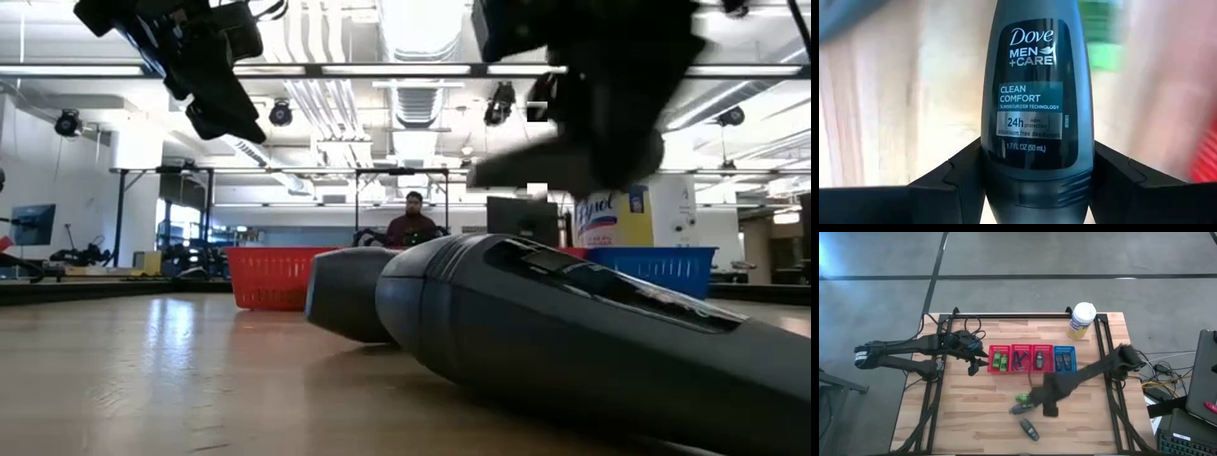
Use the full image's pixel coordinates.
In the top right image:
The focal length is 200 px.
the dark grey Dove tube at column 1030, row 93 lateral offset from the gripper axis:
0.2 inches to the left
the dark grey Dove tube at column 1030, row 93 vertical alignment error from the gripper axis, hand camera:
1.4 inches up
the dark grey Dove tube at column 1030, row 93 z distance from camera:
2.8 inches
